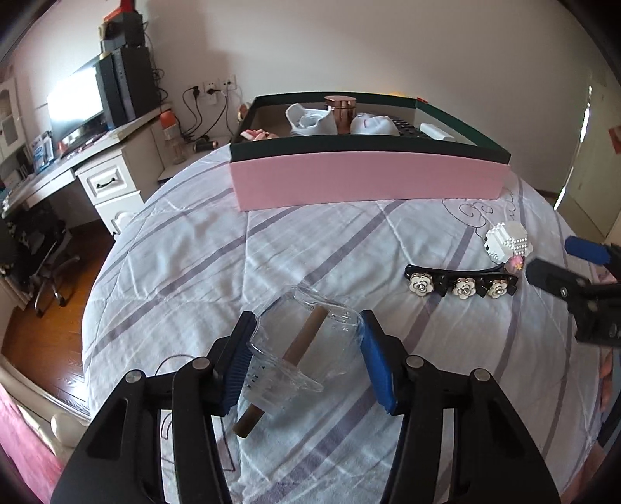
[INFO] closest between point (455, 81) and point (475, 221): point (475, 221)
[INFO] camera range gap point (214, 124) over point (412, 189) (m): 0.880
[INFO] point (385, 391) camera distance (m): 0.066
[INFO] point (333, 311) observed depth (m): 0.120
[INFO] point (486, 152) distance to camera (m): 0.164
